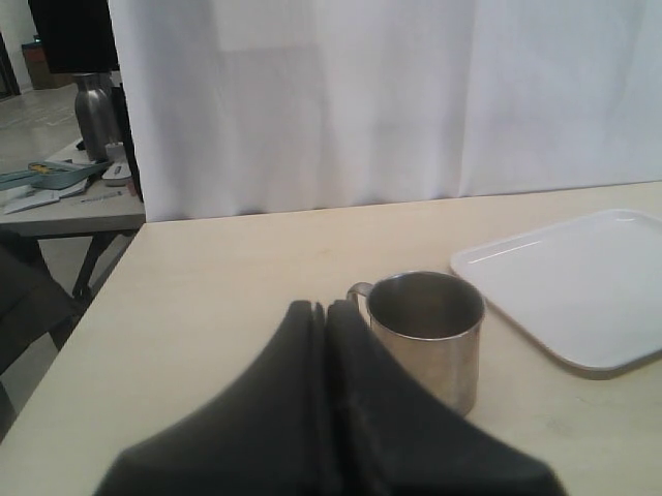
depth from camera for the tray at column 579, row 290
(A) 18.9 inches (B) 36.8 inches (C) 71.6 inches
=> (A)
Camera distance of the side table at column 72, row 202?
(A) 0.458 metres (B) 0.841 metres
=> (B)
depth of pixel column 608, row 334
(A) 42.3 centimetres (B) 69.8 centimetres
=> (A)
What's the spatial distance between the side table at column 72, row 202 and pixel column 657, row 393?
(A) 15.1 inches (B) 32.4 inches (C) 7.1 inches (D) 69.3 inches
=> (B)
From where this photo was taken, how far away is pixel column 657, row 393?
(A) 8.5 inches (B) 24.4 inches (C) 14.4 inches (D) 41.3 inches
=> (C)
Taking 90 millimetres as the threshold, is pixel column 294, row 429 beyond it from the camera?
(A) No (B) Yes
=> (A)
